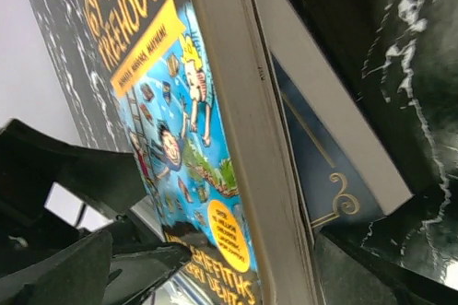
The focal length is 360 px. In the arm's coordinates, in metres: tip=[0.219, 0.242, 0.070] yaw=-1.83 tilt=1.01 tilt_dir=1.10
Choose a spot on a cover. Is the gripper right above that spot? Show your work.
Cover: pixel (142, 21)
Where the gripper would land: (225, 232)
Error right in the image ≈ -0.055 m
Error up in the image ≈ 0.072 m
Image right, in the arm's axes = (cos(yaw), sin(yaw)) = (cos(-1.83), sin(-1.83)) = (-0.256, -0.967)
Image up, in the arm's axes = (-sin(yaw), cos(yaw)) = (0.967, -0.256)
Move = error right × image right + error up × image up = -0.055 × (-0.256, -0.967) + 0.072 × (0.967, -0.256) = (0.084, 0.035) m
Goal = tip + move = (0.219, 0.242) + (0.084, 0.035) = (0.303, 0.277) m
Length of the move = √(0.084² + 0.035²) = 0.091 m
Lined up (within 0.02 m)? 0.091 ≥ 0.02, so no
